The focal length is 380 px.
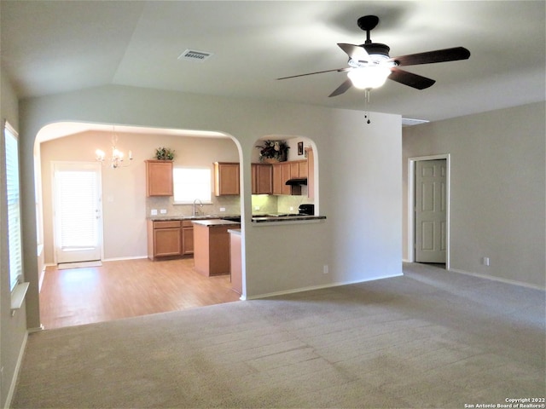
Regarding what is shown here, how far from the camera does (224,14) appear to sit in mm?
2488

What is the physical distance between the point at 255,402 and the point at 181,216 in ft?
21.2

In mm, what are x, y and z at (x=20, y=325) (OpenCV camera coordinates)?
(-2266, 1093, 3387)

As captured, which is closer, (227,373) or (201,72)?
(227,373)

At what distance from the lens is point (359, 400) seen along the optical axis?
257 centimetres

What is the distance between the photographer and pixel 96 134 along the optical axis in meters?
7.92

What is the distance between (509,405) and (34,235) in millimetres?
4331

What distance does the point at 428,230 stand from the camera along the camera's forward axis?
7371mm

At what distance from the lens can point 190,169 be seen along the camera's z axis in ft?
29.2

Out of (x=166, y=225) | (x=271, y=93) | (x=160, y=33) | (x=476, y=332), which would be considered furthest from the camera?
(x=166, y=225)

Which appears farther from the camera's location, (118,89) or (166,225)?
(166,225)

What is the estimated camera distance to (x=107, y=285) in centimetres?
587

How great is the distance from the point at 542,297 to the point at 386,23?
4.34 meters

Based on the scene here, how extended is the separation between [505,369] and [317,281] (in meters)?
2.82

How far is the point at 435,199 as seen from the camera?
7.31 meters

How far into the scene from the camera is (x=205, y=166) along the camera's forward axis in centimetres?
905

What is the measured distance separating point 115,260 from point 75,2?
6878 millimetres

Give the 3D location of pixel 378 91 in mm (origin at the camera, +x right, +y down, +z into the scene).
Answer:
(1285, -1379, 4598)

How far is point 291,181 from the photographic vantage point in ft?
27.2

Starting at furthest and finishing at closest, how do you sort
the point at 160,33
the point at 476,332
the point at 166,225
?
the point at 166,225 > the point at 476,332 > the point at 160,33

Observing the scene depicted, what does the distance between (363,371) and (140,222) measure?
6618 mm

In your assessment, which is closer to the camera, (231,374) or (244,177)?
(231,374)

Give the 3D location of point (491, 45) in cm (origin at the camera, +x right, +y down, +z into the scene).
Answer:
(184, -134, 317)
